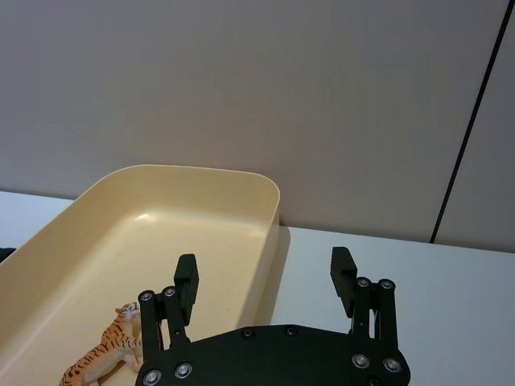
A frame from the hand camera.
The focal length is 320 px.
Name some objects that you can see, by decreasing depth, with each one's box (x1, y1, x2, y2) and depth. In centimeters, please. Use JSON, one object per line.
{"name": "beige plastic bin", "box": [0, 166, 279, 386], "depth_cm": 43.9}
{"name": "orange tiger figurine", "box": [60, 302, 142, 386], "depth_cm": 29.3}

